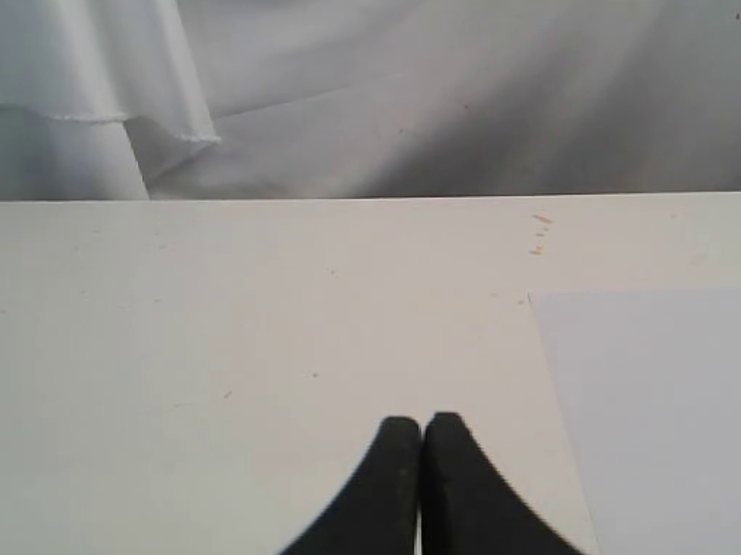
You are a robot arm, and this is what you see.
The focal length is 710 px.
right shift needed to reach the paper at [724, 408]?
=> yes
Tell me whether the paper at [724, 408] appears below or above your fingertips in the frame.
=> In the frame, the paper at [724, 408] is above the fingertips.
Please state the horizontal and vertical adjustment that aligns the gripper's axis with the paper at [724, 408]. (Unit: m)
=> Go 0.185 m right and 0.141 m down.
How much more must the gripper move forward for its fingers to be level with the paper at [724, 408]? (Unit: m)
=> 0.285 m in the pointing direction.
